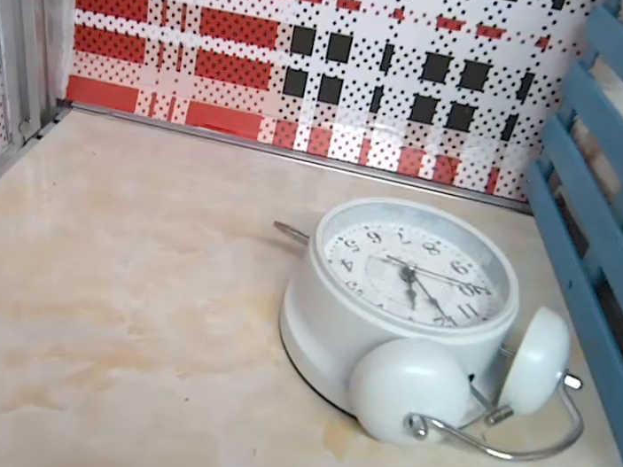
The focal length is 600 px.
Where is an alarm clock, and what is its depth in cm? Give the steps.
Pixel: (401, 305)
Edges: (281, 335), (567, 324)
Apparent span = √((567 − 281)² + (335 − 324)²) = 286 px
Real span ≈ 12.8 cm
Depth = focal length × real span ÷ apparent span = 600 × 12.8 ÷ 286 = 26.9 cm
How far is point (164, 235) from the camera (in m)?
0.378
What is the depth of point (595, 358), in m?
0.321
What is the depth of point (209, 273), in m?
0.353
